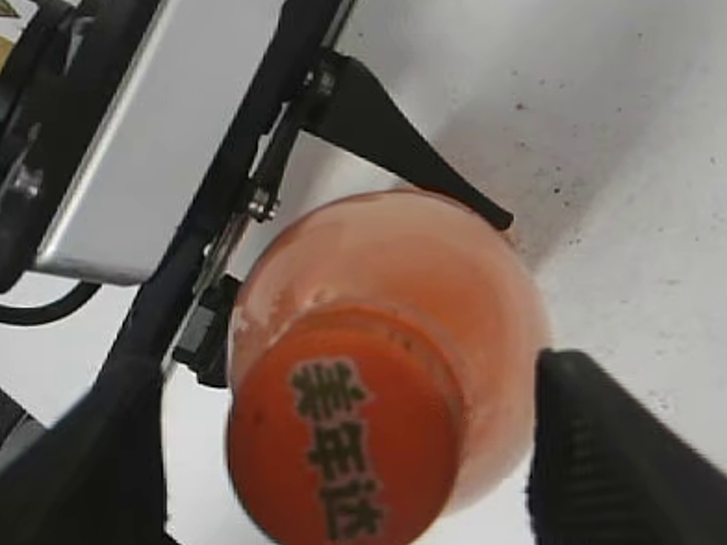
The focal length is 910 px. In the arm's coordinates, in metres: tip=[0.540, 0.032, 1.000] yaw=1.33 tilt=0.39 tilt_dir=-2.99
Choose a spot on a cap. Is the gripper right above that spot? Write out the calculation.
Cap: at (345, 440)
Going straight down, the gripper lands at: (349, 428)
Offset right in the image ≈ 0.001 m
Offset up in the image ≈ 0.002 m
Image right, in the arm's axes = (cos(yaw), sin(yaw)) = (cos(1.33), sin(1.33)) = (0.238, 0.971)
Image up, in the arm's axes = (-sin(yaw), cos(yaw)) = (-0.971, 0.238)
Move = offset right × image right + offset up × image up = 0.001 × (0.238, 0.971) + 0.002 × (-0.971, 0.238) = (-0.002, 0.001) m
Goal = tip + move = (0.540, 0.032) + (-0.002, 0.001) = (0.538, 0.033) m
Length of the move = √((-0.002)² + 0.001²) = 0.002 m
Lined up (within 0.02 m)? 0.002 < 0.02, so yes
